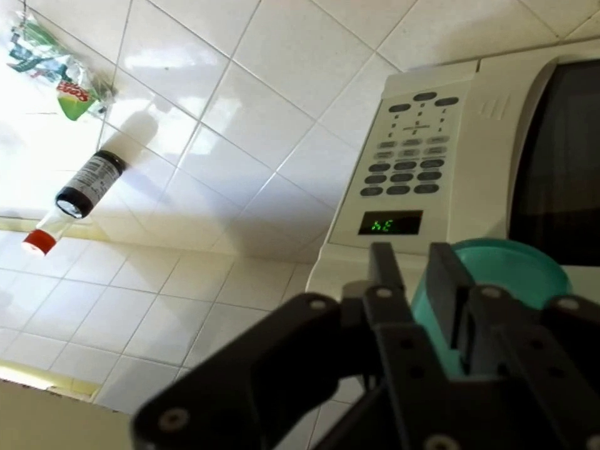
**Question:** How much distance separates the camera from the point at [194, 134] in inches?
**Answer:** 23.5 inches

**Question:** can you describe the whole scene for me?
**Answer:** a black gripper is by a teal cup in front of a cream microwave with a keypad and a lit green display. the view is tilted, with white tiles covering the wall and the surface next to it. off to the left there's a dark bottle with a label, a clear bottle and a crumpled plastic packet.

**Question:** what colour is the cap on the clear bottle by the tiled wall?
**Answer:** the cap is red-orange.

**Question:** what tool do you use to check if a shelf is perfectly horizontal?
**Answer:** a spirit level

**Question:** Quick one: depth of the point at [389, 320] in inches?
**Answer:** 4.4 inches

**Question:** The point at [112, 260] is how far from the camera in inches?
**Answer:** 34.4 inches

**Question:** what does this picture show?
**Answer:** a black gripper at a teal cup next to a microwave, with a tiled wall and a few bottles in the background.

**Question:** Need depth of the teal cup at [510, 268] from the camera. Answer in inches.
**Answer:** 6.8 inches

